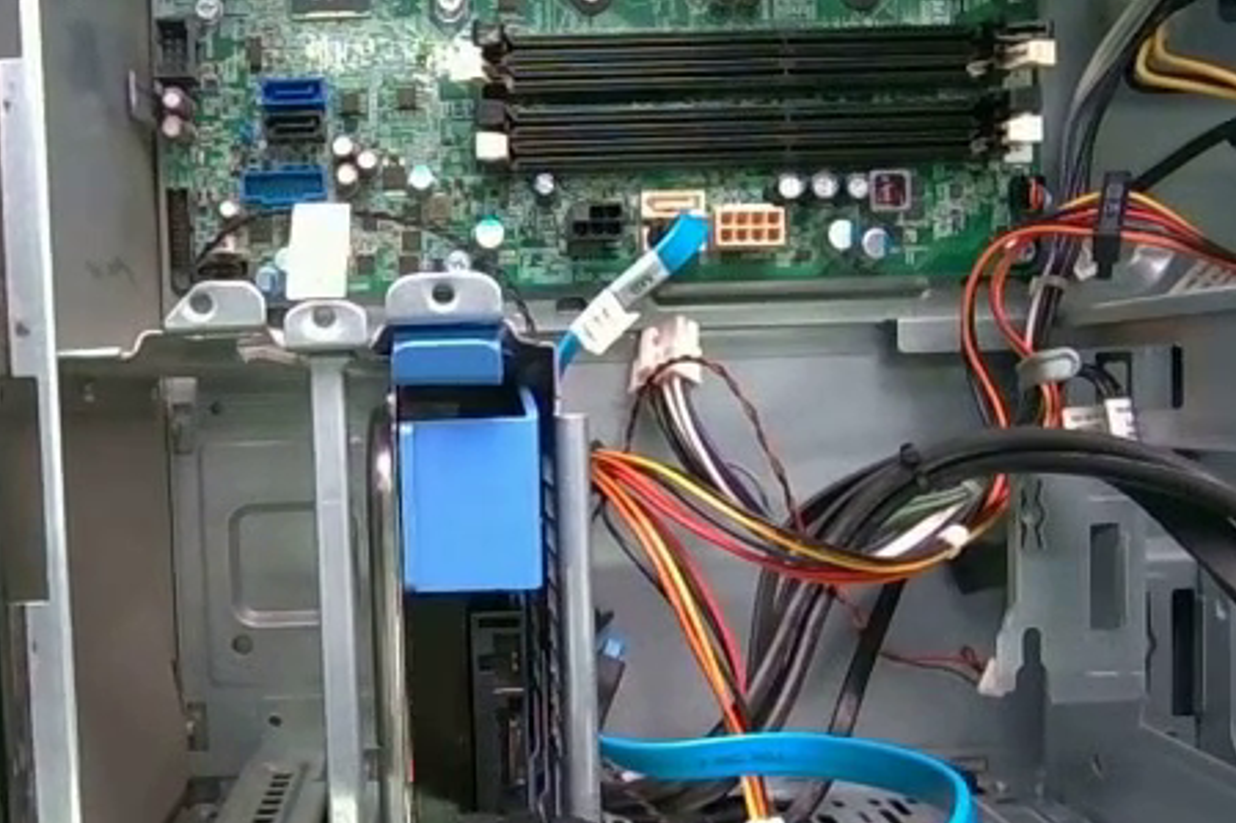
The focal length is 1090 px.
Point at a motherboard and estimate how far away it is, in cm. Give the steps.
Pixel: (518, 15)
Opposite edges: (155, 31), (1039, 31)
Apparent span = 1039 - 155 = 884 px
Actual span ~ 24.1 cm
Distance = focal length * actual span / apparent span = 1090 * 24.1 / 884 = 29.7 cm
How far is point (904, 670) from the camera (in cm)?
32.8
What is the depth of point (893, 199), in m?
0.303
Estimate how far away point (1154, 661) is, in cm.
26.9
